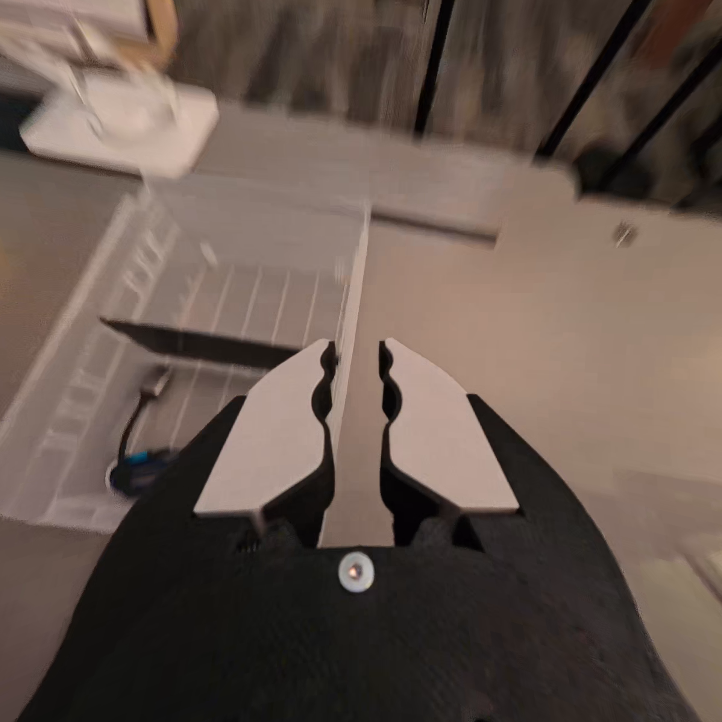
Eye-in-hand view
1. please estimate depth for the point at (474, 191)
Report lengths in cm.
Looks like 44.3 cm.
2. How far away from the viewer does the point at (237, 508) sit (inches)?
It's 2.5 in away.
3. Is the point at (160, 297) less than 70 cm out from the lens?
yes
